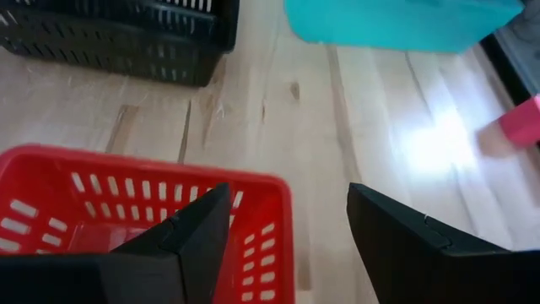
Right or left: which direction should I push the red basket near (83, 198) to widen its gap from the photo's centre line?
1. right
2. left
2
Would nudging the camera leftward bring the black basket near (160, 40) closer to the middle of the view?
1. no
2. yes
2
